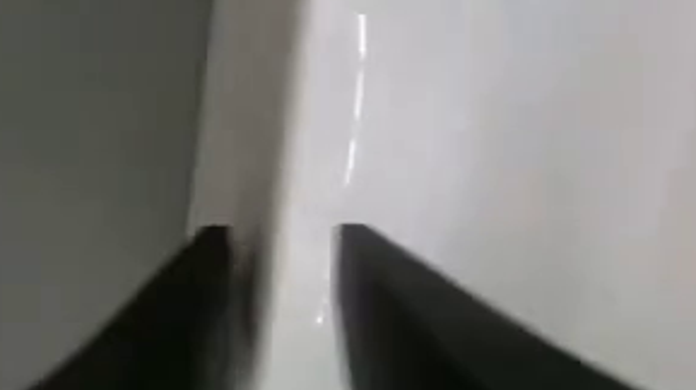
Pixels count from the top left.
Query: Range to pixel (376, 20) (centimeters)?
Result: 18.1 cm
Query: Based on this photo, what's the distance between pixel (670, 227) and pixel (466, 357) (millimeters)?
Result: 171 mm
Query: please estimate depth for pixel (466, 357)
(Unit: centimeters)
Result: 7.3 cm
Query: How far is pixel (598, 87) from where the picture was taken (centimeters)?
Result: 20.7 cm
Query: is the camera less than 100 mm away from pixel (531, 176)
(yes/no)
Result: no
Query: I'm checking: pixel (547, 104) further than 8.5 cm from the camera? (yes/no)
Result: yes
